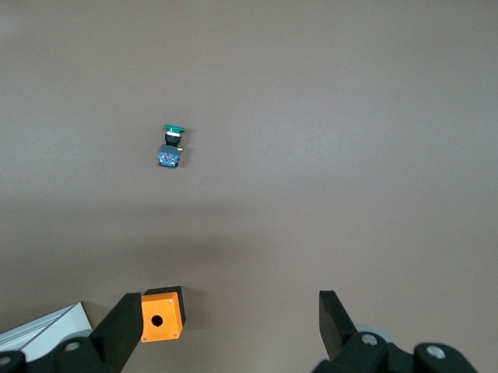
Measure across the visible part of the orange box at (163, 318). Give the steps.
Physical size ~ 9.4 cm
Edges: (163, 288), (163, 339)
Apparent size = 339 - 288 = 51 px
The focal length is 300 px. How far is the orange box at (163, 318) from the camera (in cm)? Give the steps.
Distance = focal length * physical size / apparent size = 300 * 9.4 / 51 = 55.3 cm
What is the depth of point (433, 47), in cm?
58.1
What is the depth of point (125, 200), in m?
0.61
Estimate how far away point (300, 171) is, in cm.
60.1
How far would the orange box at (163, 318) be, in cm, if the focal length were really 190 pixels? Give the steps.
Distance = focal length * physical size / apparent size = 190 * 9.4 / 51 = 35.0 cm
